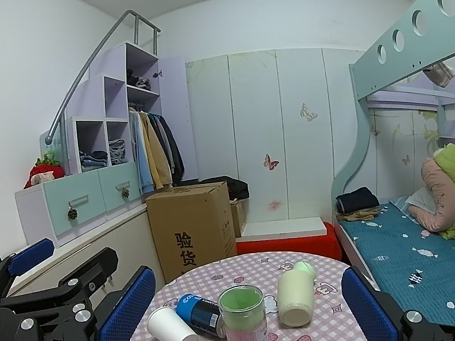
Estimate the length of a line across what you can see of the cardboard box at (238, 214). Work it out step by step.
Actual size ~ 28.1 cm
Edge pixels: (238, 200), (238, 237)
Size in pixels = 237 - 200 = 37 px
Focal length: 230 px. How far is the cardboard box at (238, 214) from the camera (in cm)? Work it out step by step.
Distance = focal length * actual size / size in pixels = 230 * 28.1 / 37 = 174.7 cm
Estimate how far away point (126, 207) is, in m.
1.274
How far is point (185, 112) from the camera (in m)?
1.772
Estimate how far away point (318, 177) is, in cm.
184.1
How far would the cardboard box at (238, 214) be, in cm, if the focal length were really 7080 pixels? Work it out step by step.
Distance = focal length * actual size / size in pixels = 7080 * 28.1 / 37 = 5377.0 cm
